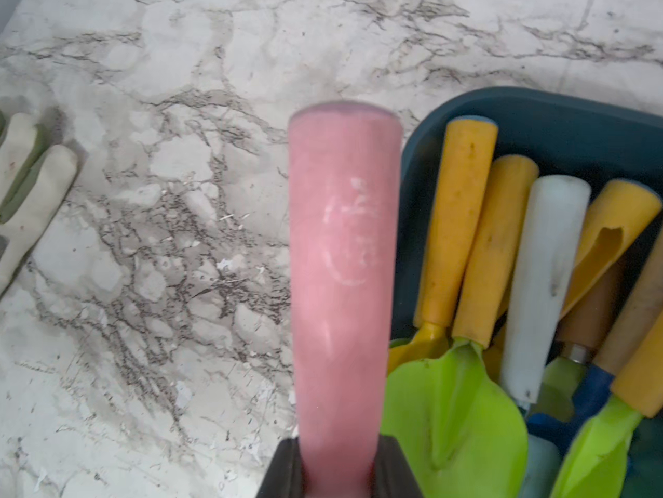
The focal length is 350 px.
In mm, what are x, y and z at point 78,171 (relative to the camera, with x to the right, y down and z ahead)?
(-219, -62, 301)

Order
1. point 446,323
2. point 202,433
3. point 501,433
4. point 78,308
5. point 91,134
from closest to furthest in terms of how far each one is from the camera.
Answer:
point 501,433 → point 446,323 → point 202,433 → point 78,308 → point 91,134

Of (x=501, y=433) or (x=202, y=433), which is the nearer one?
(x=501, y=433)

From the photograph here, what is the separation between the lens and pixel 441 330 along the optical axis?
0.186m

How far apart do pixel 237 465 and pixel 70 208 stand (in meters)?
0.239

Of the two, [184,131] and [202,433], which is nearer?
[202,433]

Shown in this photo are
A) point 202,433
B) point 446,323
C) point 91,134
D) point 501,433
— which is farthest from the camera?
point 91,134

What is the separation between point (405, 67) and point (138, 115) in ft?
0.742

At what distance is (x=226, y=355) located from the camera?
24.1 cm

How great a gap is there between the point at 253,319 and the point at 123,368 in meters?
0.105

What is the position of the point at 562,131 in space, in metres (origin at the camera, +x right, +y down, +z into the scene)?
(0.121, -0.057, 0.188)

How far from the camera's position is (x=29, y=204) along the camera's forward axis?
0.292 metres

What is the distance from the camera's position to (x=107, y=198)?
289 millimetres

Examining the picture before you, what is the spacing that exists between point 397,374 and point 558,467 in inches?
3.30

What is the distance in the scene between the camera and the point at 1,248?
28.5cm

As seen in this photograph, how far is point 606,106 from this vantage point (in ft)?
0.566

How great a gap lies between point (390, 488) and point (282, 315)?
175 mm

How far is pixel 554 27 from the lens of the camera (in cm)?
25.8

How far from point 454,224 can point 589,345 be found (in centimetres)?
9.1

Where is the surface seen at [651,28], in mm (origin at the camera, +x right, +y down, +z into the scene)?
(219, -140, 247)

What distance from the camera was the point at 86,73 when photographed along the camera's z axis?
326 mm

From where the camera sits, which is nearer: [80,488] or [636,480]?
[636,480]

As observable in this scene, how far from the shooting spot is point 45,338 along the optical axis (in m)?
0.269
